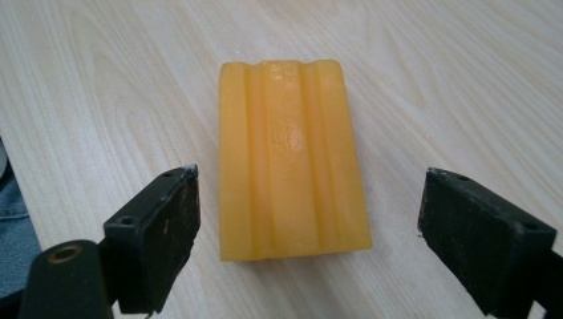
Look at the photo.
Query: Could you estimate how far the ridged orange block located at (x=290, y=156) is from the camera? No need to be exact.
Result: I'd estimate 147 mm.
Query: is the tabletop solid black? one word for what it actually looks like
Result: Woodgrain
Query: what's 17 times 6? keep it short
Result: It's 102
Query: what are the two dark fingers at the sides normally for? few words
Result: Gripping and holding objects
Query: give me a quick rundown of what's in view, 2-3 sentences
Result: A yellow-orange, waxy-looking block with grooves along its length sits on a pale wood-grain surface. Dark gripper fingers come in from the left and right, on either side of the block. A bit of blue fabric that looks like denim shows at the left edge.
